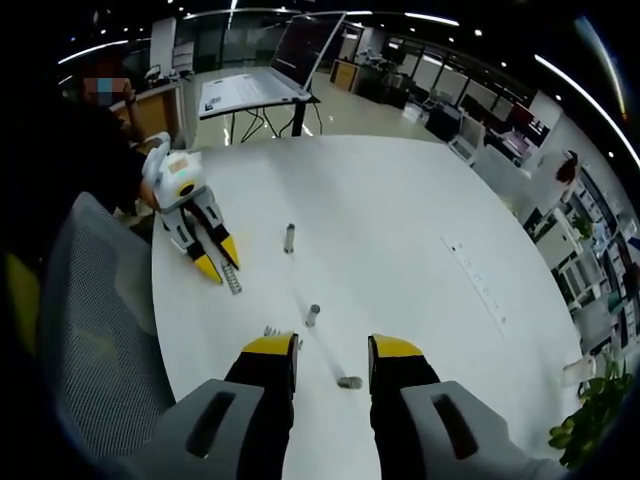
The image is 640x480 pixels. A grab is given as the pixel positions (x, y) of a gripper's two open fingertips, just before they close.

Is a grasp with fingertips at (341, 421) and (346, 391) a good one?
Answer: No

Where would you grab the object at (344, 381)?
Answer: [[349, 369], [349, 395]]

